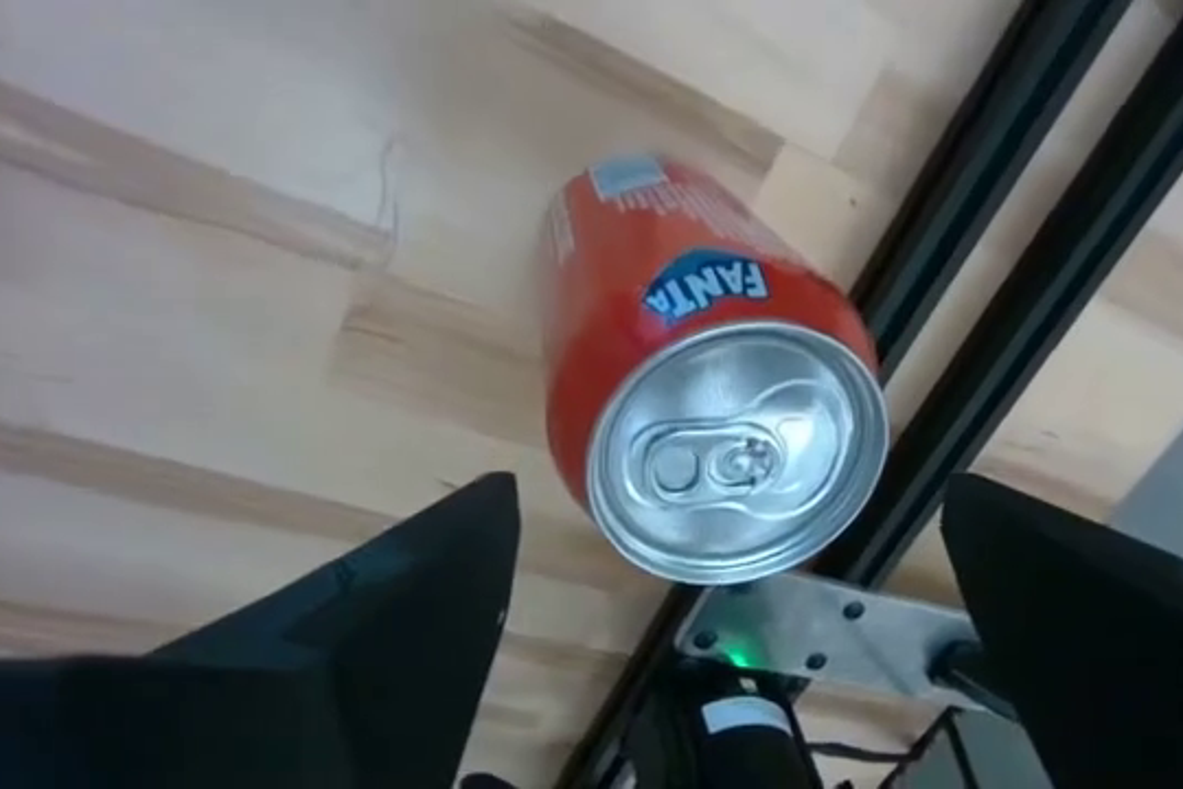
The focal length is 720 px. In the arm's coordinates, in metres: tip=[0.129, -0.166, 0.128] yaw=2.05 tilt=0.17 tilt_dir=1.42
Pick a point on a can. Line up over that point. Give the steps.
Can: at (717, 402)
Going straight down, the gripper lands at: (725, 439)
Gap right in the image ≈ -0.001 m
Gap up in the image ≈ 0.007 m
Image right, in the arm's axes = (cos(yaw), sin(yaw)) = (cos(2.05), sin(2.05)) = (-0.461, 0.887)
Image up, in the arm's axes = (-sin(yaw), cos(yaw)) = (-0.887, -0.461)
Move = gap right × image right + gap up × image up = -0.001 × (-0.461, 0.887) + 0.007 × (-0.887, -0.461) = (-0.006, -0.004) m
Target = tip + move = (0.129, -0.166) + (-0.006, -0.004) = (0.123, -0.170) m
Length of the move = √((-0.006)² + (-0.004)²) = 0.007 m
Lined up before the move (within 0.02 m)? 0.007 < 0.02, so yes
